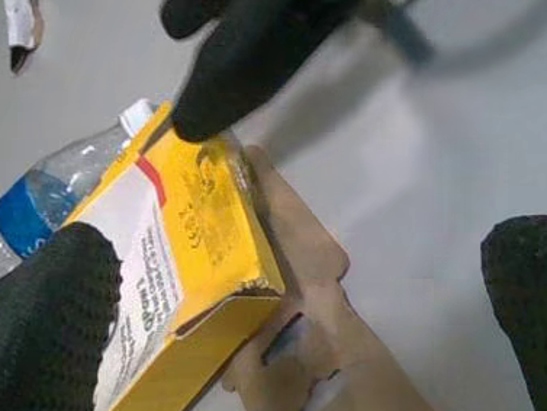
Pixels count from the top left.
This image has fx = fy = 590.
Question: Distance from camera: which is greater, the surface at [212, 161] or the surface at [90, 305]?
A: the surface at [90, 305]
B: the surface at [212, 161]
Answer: B

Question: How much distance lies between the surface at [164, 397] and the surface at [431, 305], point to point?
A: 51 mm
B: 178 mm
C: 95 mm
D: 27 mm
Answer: C

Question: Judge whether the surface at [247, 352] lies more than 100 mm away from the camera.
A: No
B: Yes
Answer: B

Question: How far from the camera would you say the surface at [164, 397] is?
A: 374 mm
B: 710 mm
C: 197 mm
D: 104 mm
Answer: C

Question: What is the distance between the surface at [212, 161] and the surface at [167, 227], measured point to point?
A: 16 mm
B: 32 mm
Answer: B

